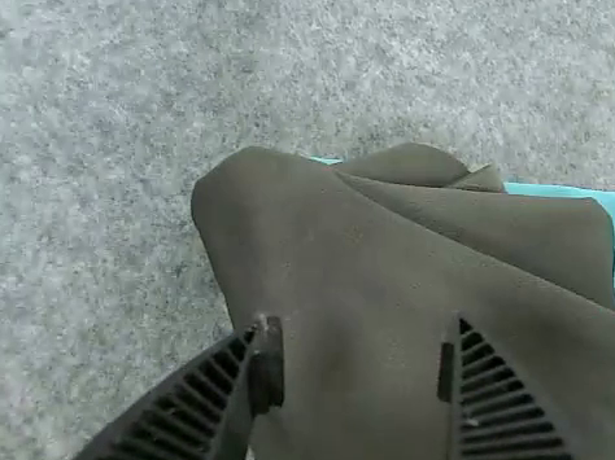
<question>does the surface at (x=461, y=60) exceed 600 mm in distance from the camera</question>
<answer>No</answer>
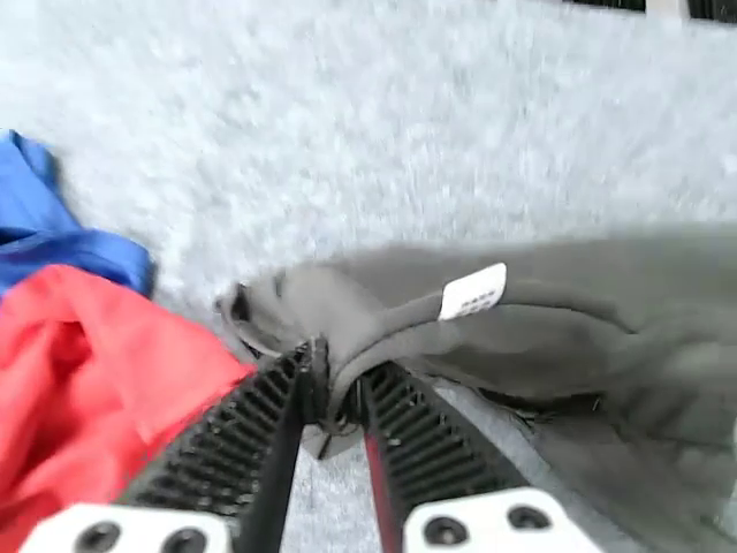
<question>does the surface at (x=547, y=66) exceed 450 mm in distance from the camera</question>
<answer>No</answer>
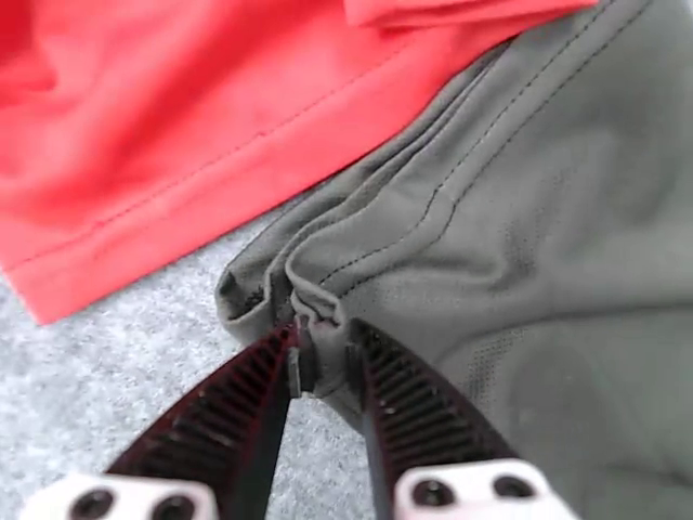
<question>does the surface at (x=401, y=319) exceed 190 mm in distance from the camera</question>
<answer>No</answer>
